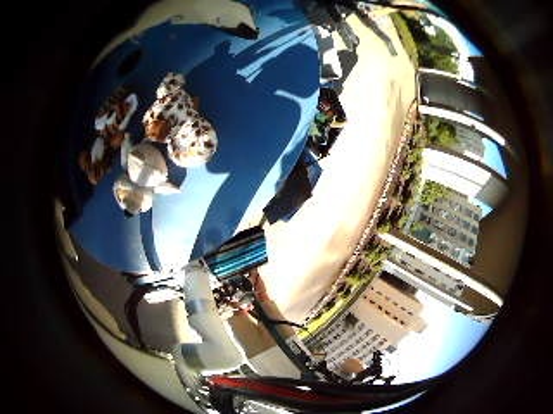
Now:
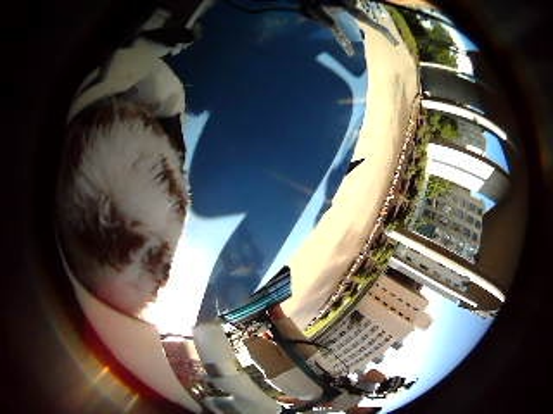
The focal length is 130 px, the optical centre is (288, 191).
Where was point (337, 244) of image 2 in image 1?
[328, 242]
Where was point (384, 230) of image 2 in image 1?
[377, 232]
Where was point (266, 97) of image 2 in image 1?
[243, 119]
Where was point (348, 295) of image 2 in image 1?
[341, 296]
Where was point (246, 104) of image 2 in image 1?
[233, 122]
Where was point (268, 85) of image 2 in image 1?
[243, 113]
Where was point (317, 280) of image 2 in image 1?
[308, 277]
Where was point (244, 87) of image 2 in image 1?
[232, 115]
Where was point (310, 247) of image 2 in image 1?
[300, 242]
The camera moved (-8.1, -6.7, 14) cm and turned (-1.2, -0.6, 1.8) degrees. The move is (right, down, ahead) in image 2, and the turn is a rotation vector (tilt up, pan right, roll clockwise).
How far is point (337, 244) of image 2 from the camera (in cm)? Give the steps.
Match in image 1: (328, 242)
Lens distortion: small
With the camera's turn undone = (328, 242) rotated by (1.2, 0.6, -1.8) degrees = (331, 238)
Parallax in x = 331 − 337 = -6 px, too small to triangulate
Depth ≈ 210.1 cm
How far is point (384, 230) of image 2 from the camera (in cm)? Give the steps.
Match in image 1: (377, 232)
Lens distortion: too large to triangulate
Depth ≈ 351.0 cm
